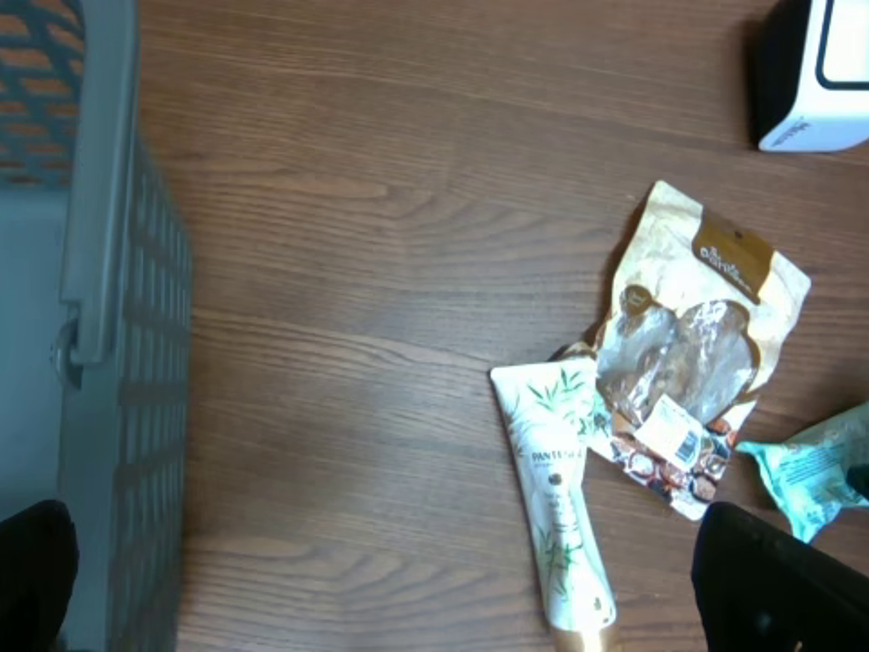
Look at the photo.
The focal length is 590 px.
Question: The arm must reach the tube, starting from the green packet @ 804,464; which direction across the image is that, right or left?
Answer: Left.

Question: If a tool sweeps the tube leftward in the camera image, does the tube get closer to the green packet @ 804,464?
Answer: No.

